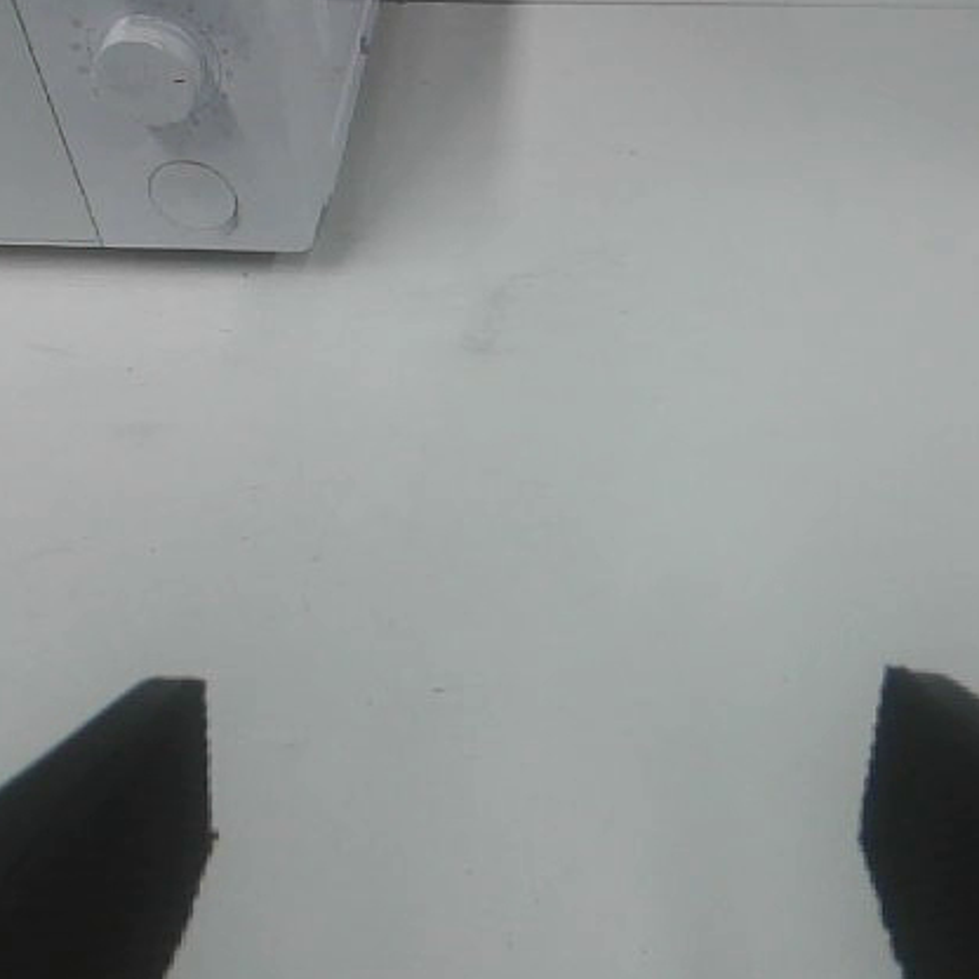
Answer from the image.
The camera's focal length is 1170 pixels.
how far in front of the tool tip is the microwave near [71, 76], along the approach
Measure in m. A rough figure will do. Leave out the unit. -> 0.38
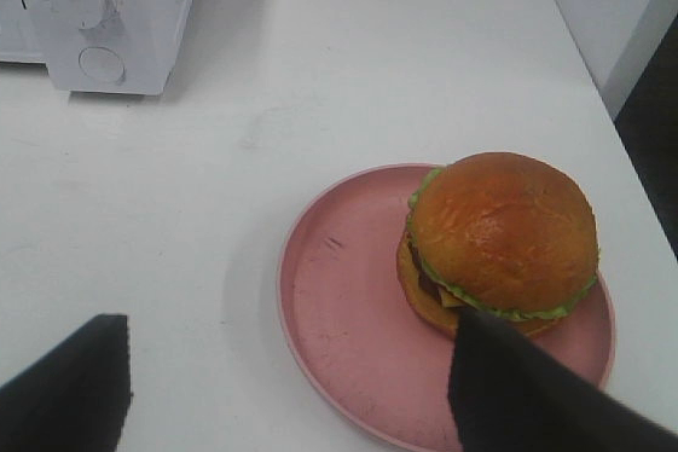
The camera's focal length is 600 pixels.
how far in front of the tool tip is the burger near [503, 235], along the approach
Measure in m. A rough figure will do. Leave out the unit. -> 0.19
